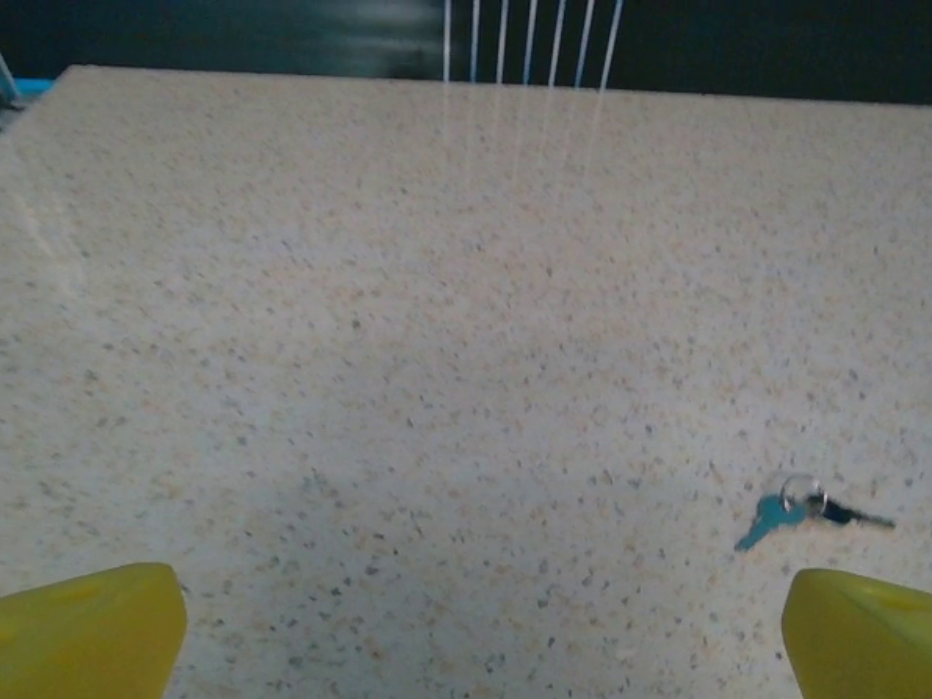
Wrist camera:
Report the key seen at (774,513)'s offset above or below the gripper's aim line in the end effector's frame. down: 65 mm
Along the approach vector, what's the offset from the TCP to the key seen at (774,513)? 100 mm
